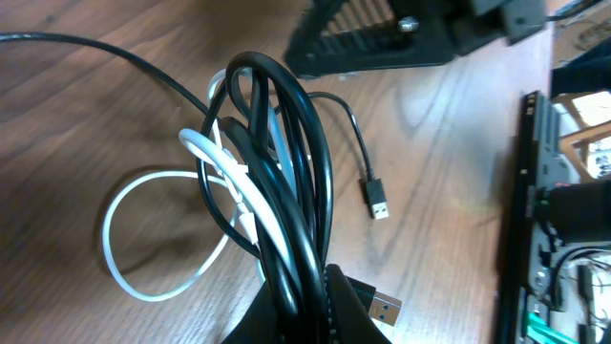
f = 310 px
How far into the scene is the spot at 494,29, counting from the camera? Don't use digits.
Twelve centimetres.
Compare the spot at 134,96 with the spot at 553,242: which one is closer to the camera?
The spot at 134,96.
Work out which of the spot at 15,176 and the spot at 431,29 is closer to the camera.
The spot at 431,29.
